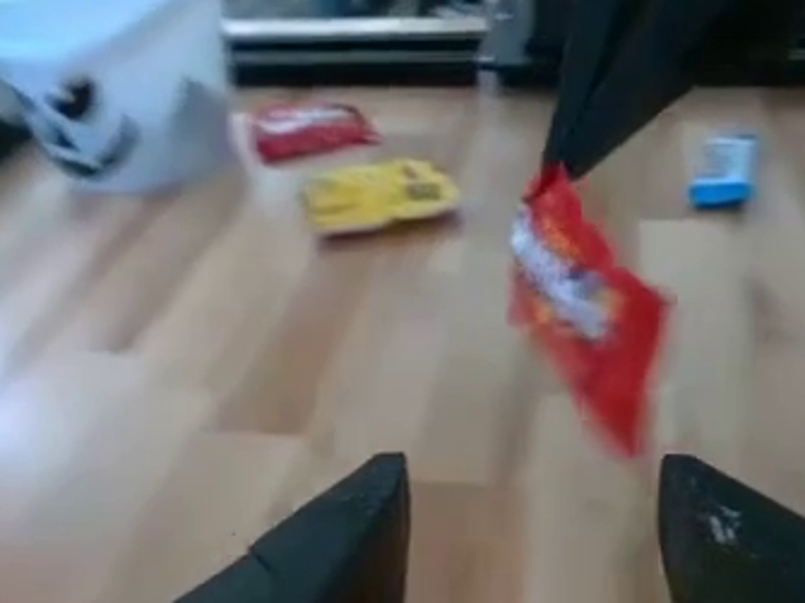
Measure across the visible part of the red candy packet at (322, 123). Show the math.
Actual span ≈ 7.6 cm
Endpoints: (252, 138), (363, 116)
Apparent span = √((363 - 252)² + (138 - 116)²) = 113 px
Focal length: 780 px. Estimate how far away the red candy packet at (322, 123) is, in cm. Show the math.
Depth = focal length × actual span / apparent span = 780 × 7.6 / 113 = 52.5 cm
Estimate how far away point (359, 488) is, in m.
0.090
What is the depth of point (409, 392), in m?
0.313
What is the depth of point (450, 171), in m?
0.471
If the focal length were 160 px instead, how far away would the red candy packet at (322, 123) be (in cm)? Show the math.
Depth = focal length × actual span / apparent span = 160 × 7.6 / 113 = 10.8 cm
